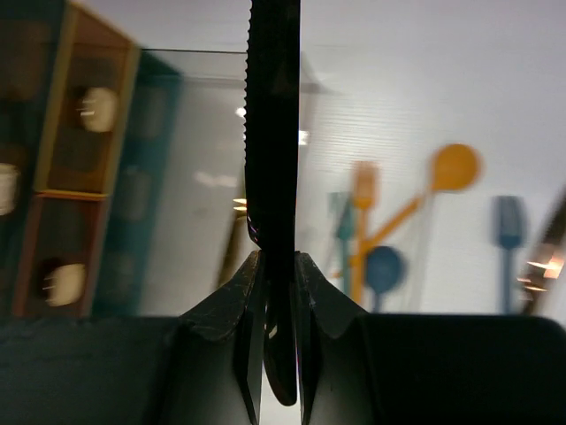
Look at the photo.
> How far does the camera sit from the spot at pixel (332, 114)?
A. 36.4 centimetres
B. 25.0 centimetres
A.
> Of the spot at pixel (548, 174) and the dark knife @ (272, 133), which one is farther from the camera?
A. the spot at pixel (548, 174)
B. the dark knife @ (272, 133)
A.
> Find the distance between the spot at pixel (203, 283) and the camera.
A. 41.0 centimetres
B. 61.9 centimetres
A.
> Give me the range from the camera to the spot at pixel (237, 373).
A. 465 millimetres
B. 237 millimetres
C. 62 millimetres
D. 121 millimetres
C.
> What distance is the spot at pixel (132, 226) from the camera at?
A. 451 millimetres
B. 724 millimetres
A.
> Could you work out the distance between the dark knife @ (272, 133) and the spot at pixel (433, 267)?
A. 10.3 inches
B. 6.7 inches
A.
